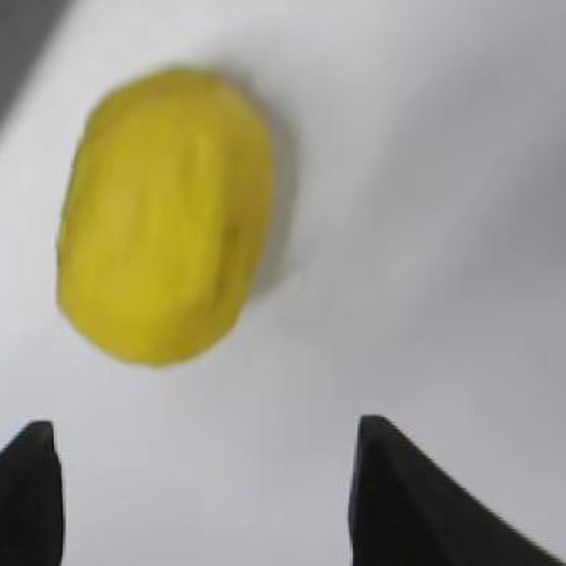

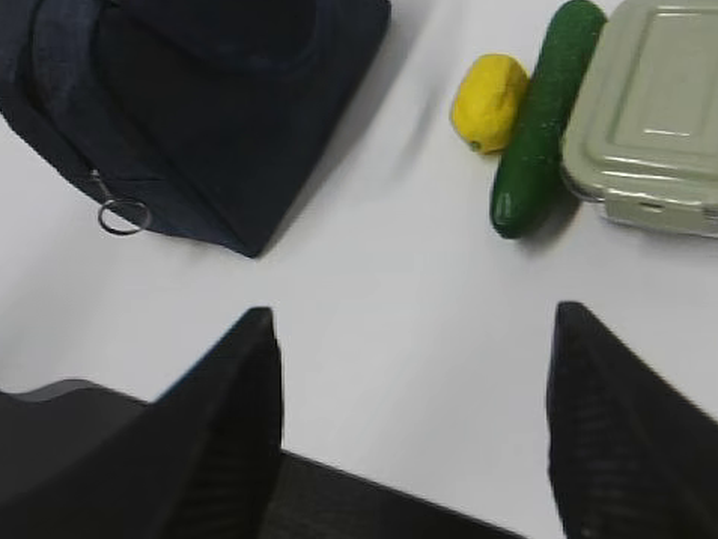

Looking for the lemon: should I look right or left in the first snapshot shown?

Left.

